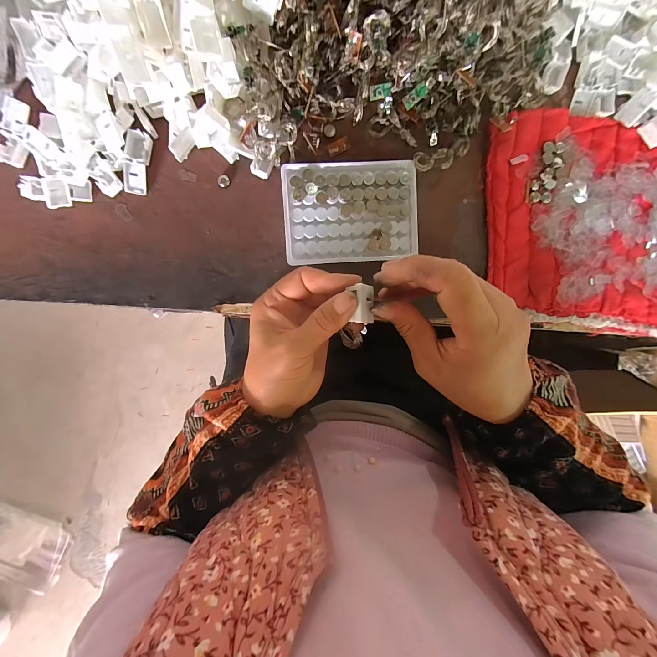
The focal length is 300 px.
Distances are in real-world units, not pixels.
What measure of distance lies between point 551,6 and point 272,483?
0.482 metres

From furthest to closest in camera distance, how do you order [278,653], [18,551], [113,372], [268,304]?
[18,551] → [113,372] → [268,304] → [278,653]

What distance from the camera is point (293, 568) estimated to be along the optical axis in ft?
0.579

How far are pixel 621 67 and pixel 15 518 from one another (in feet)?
6.297

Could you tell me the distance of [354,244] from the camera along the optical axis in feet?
0.959

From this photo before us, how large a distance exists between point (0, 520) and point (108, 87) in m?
1.609

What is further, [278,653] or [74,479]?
[74,479]

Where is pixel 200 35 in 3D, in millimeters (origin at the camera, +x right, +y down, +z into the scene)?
(-97, -223, 224)

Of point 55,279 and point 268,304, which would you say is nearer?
point 268,304

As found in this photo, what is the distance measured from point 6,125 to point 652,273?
2.143 ft

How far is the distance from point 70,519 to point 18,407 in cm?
43.7

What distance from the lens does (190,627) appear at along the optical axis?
14.9 cm

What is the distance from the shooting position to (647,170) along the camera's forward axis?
309 mm

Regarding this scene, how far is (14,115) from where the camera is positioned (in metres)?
0.266

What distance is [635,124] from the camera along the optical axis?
0.305 meters

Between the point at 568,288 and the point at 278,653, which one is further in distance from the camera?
the point at 568,288

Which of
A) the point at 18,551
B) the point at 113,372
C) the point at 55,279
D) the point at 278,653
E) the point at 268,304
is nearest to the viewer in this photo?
the point at 278,653

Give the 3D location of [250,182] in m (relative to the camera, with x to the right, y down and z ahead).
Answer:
(-0.078, -0.146, 0.295)

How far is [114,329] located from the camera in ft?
3.174

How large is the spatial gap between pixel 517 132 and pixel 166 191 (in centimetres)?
35.5

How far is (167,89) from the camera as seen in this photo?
0.260 metres

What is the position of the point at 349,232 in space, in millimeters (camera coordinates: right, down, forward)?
(21, -95, 292)

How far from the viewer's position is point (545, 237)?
0.312 m
